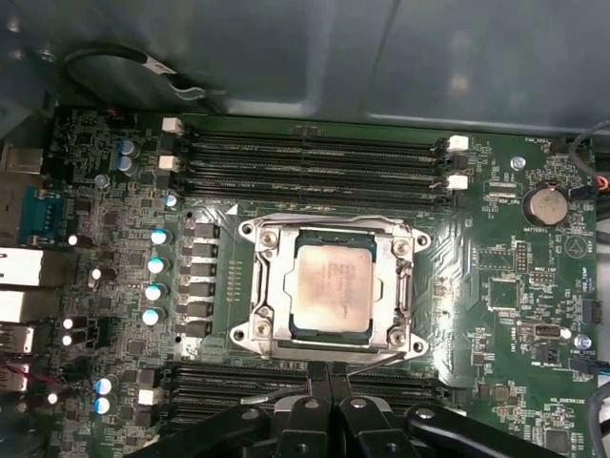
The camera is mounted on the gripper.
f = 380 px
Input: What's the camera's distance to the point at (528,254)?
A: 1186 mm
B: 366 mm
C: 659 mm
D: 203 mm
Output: D
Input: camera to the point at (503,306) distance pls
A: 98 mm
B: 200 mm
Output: B
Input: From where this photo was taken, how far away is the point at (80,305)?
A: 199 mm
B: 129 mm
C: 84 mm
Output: A
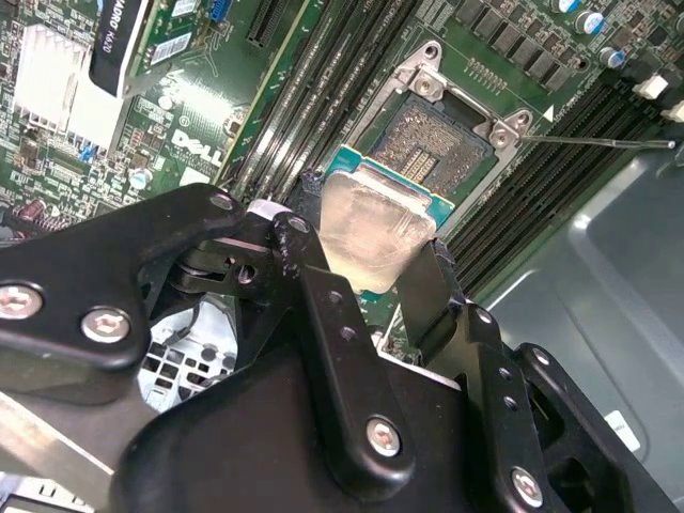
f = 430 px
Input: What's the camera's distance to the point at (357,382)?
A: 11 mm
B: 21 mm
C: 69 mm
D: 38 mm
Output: C
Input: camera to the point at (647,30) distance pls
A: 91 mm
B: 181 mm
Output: B
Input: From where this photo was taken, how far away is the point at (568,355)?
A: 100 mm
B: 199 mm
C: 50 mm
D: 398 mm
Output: B
